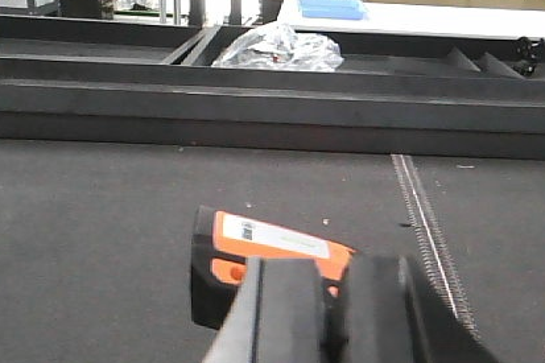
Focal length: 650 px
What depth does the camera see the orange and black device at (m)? 0.309
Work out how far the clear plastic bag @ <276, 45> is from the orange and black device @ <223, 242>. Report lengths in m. 1.377
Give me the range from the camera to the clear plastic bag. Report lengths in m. 1.657
